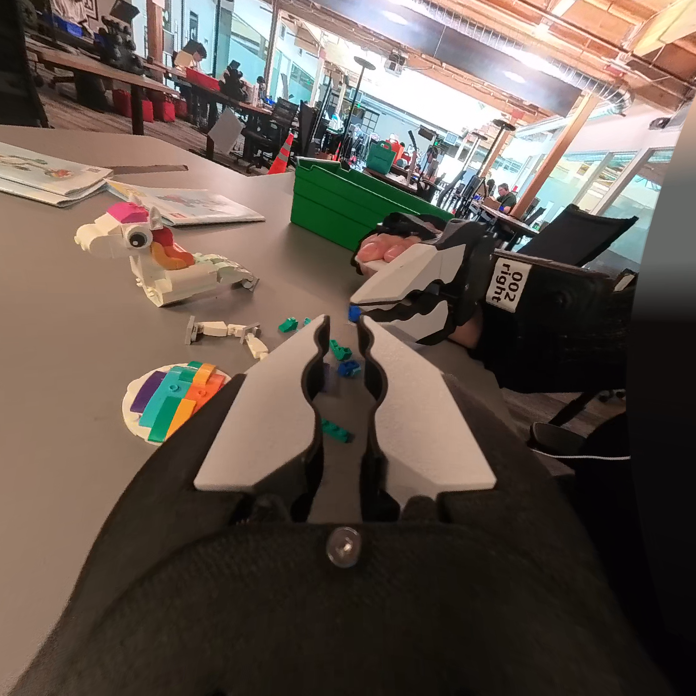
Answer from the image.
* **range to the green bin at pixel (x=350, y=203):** 0.479 m
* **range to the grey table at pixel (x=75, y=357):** 0.180 m
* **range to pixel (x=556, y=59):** 4.192 m
